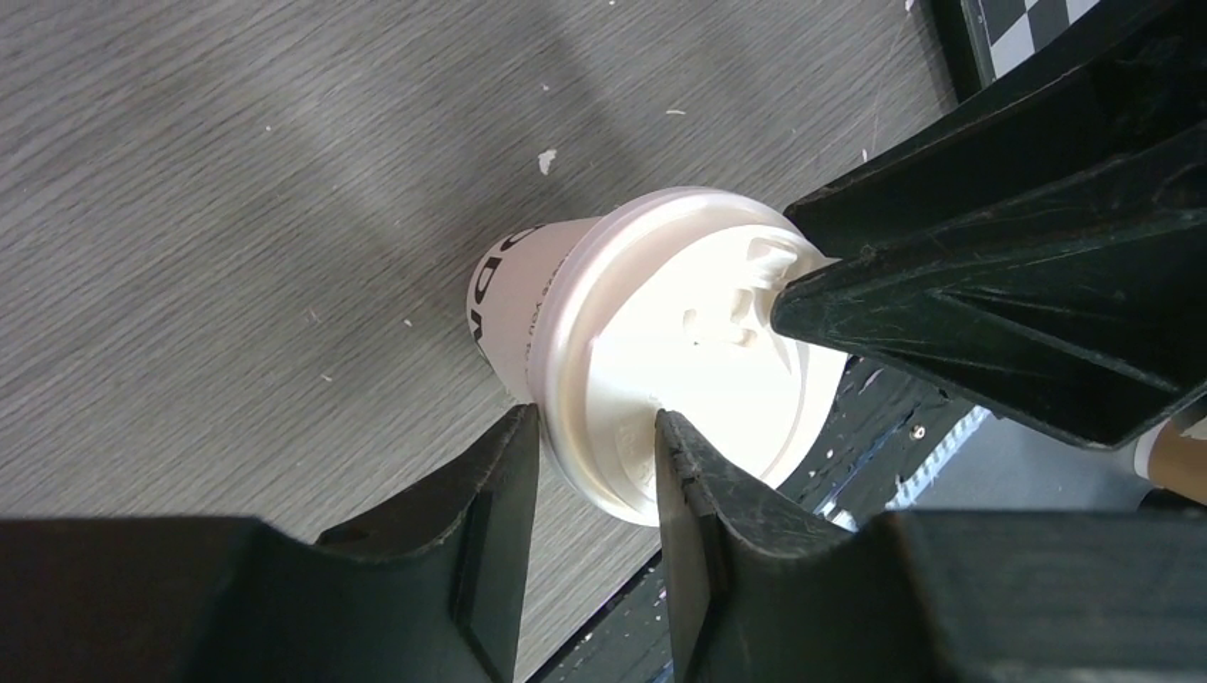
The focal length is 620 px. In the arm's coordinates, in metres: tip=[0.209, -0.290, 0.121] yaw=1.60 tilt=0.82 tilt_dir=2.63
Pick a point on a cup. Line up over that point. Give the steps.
Cup: at (618, 302)
Where the gripper would land: (593, 419)
Offset right in the picture ≈ 0.000 m
Offset up in the picture ≈ 0.030 m
Picture right, in the arm's axes = (cos(yaw), sin(yaw)) = (cos(1.60), sin(1.60)) = (-0.029, 1.000)
Picture up, in the arm's axes = (-sin(yaw), cos(yaw)) = (-1.000, -0.029)
Move = offset right × picture right + offset up × picture up = 0.000 × (-0.029, 1.000) + 0.030 × (-1.000, -0.029) = (-0.030, -0.001) m
Goal = tip + move = (0.209, -0.290) + (-0.030, -0.001) = (0.179, -0.291) m
Length of the move = √((-0.030)² + (-0.001)²) = 0.030 m
Already lined up (within 0.02 m)? 0.030 ≥ 0.02, so no
